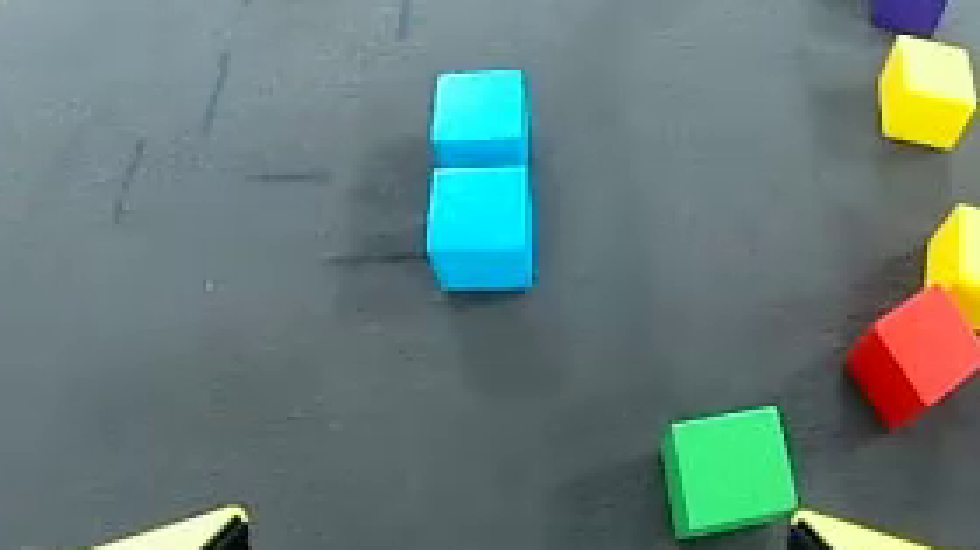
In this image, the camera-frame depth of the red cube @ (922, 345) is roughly nineteen centimetres.
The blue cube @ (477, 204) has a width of three centimetres.
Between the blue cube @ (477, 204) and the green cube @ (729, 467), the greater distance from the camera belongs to the blue cube.
